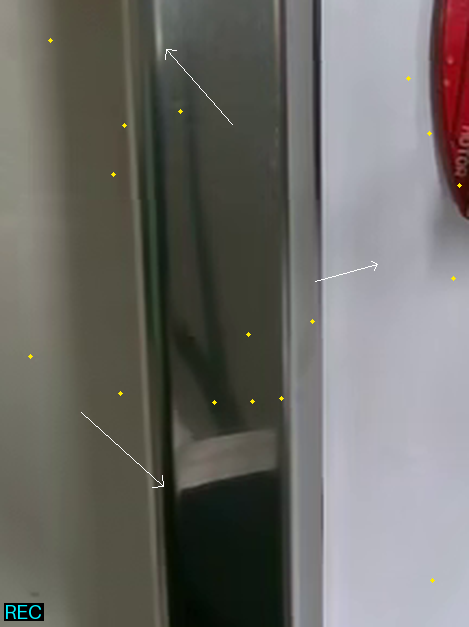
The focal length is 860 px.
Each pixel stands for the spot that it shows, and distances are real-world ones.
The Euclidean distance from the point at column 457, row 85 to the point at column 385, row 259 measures 2.7 cm.
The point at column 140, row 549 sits 12.1 cm from the camera.
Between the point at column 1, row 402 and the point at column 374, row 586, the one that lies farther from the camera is the point at column 374, row 586.
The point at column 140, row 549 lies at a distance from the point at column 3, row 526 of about 1.9 cm.
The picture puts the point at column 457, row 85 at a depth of 12.3 cm.
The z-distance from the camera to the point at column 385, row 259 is 12.9 cm.
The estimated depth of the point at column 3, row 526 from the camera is 11.6 cm.
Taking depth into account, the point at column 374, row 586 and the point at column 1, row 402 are 7.0 cm apart.
